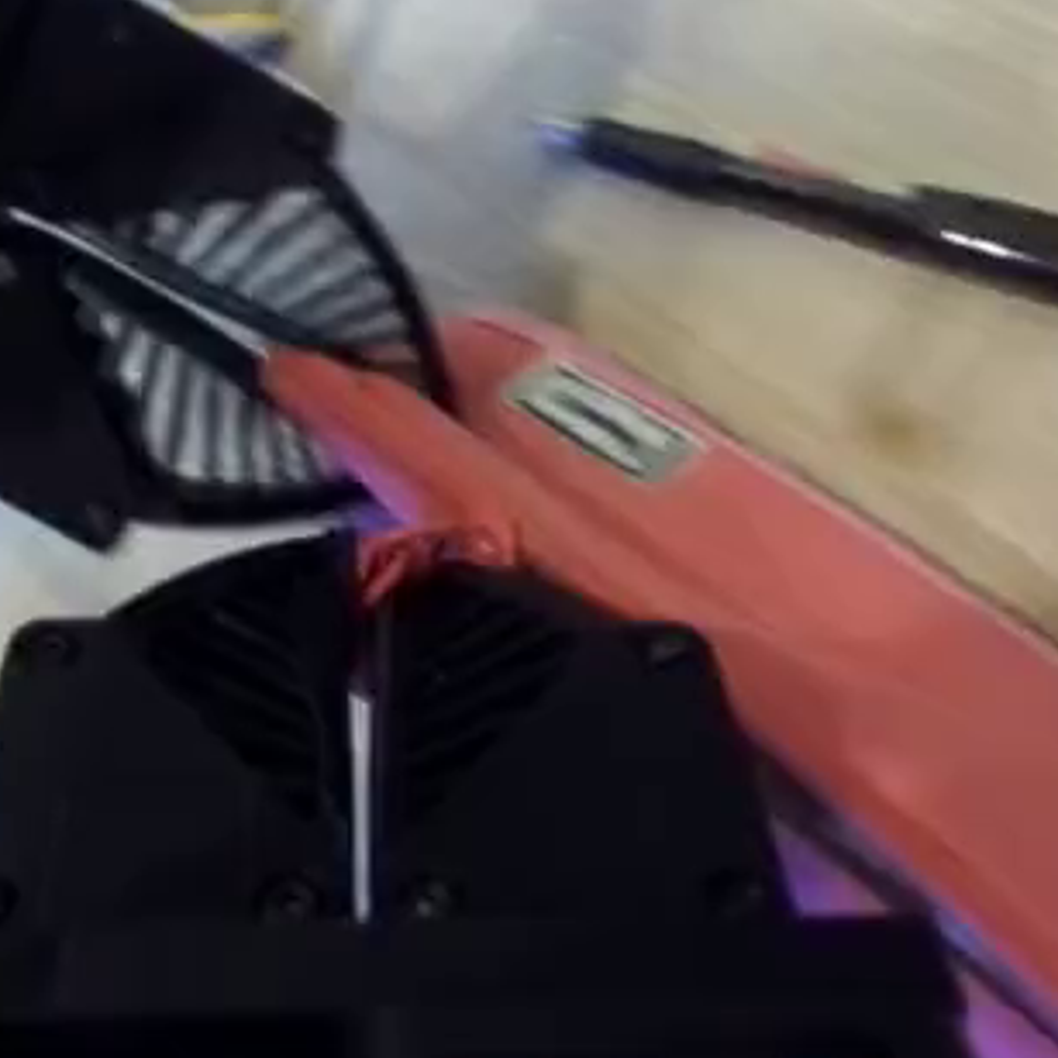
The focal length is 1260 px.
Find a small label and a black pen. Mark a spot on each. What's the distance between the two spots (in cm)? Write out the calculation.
Small label: pixel (604, 422), depth: about 25.3 cm
Black pen: pixel (1011, 246), depth: about 25.6 cm
Difference across the image: about 9.0 cm
Depth difference = 25.6 - 25.3 = 0.3 cm
Distance = sqrt(difference across the image^2 + depth difference^2) = sqrt(9.0^2 + 0.3^2) = 9.0 cm
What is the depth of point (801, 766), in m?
0.194
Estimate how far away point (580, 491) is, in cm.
24.1
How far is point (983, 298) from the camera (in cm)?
26.4
